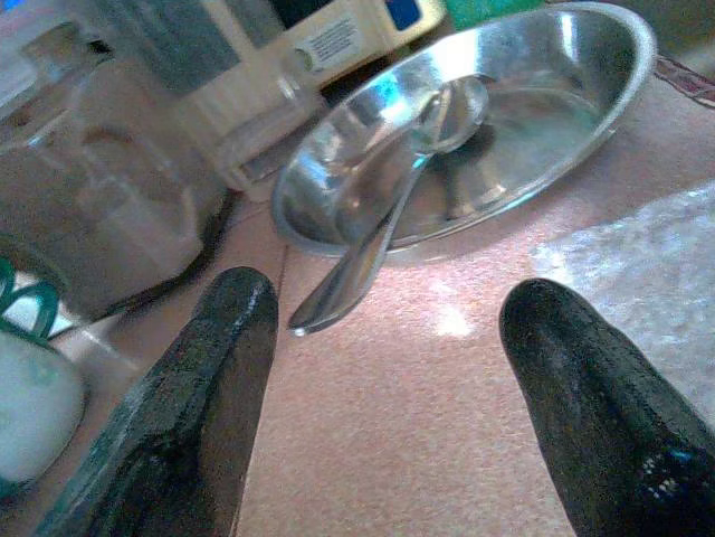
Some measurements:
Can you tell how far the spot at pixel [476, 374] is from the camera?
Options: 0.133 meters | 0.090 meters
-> 0.133 meters
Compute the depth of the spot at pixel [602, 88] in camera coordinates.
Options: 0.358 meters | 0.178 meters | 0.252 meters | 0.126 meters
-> 0.178 meters
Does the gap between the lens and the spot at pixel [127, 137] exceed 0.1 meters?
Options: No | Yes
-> Yes
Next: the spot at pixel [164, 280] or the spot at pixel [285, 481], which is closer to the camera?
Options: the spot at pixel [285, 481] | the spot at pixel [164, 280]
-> the spot at pixel [285, 481]
